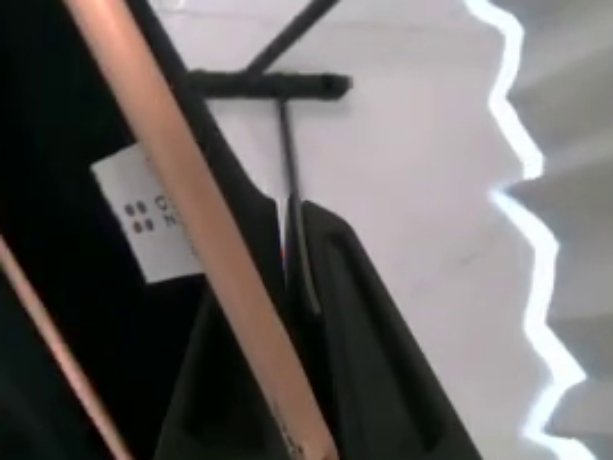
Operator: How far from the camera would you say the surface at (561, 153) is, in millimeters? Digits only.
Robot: 1450
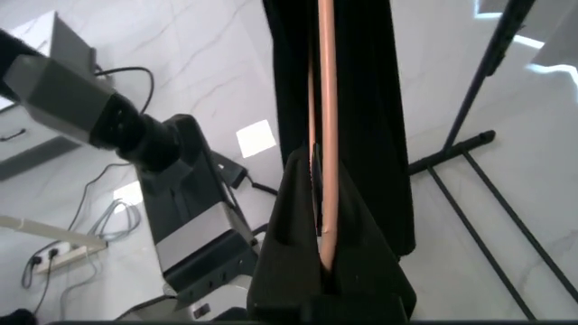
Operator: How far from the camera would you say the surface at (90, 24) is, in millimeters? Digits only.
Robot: 2131
